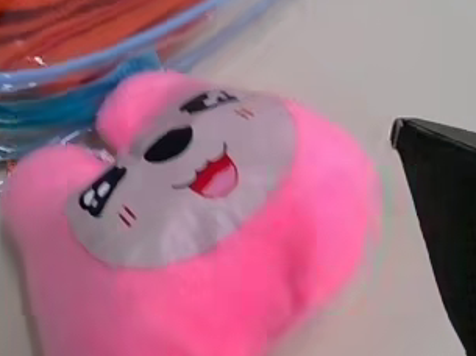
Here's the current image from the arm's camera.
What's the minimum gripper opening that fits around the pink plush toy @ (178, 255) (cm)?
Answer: Roughly 9.1 centimetres.
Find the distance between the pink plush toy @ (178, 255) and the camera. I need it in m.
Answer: Roughly 0.136 metres.
